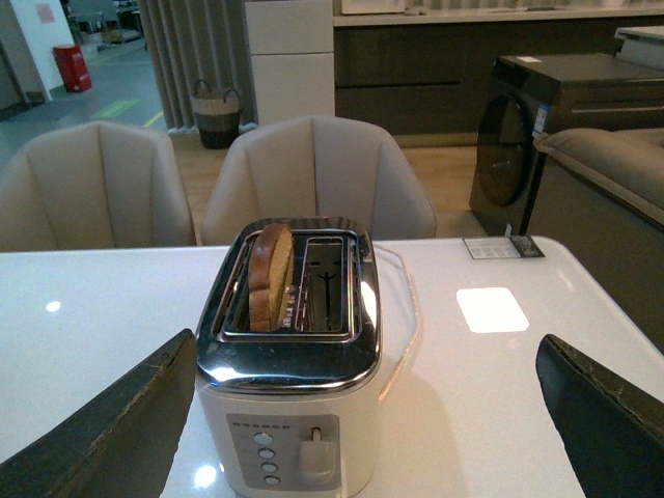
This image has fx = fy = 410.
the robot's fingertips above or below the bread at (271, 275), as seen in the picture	below
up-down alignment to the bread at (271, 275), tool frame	12 cm down
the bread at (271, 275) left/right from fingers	6 cm to the left
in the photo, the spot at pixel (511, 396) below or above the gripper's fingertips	below
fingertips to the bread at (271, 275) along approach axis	22 cm
